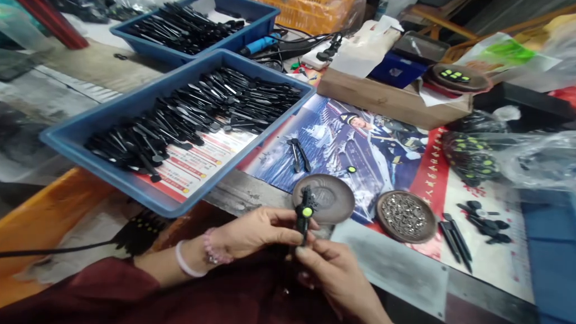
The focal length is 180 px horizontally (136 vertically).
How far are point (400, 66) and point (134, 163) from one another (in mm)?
577

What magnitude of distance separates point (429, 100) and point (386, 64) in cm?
14.5

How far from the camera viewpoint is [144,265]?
0.231 m

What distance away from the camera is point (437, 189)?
1.418ft

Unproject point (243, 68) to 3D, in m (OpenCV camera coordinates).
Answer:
(-0.114, -0.315, 0.411)

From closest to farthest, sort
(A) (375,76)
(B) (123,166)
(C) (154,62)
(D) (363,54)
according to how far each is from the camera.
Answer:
(B) (123,166) < (D) (363,54) < (A) (375,76) < (C) (154,62)

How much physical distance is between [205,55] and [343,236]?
584 millimetres

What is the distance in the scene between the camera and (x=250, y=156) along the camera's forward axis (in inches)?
14.51

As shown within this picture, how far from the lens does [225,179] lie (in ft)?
1.112

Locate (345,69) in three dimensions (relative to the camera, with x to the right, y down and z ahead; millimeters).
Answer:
(130, -280, 393)

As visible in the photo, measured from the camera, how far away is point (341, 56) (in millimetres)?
367

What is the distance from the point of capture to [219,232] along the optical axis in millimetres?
238

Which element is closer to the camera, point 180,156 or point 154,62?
point 180,156

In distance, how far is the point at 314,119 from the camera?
0.448m

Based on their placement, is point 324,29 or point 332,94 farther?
point 324,29

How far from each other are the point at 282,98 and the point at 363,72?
7.56 inches

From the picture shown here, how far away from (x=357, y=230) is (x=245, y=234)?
8.50 inches

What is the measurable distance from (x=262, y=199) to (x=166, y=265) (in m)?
0.174

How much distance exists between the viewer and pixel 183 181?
0.315 m

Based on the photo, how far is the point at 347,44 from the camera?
13.56 inches

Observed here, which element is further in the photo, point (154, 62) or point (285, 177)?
point (154, 62)

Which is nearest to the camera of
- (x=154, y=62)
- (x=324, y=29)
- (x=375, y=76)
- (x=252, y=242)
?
(x=252, y=242)

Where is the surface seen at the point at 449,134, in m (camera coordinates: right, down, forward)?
(0.414, -0.096, 0.493)
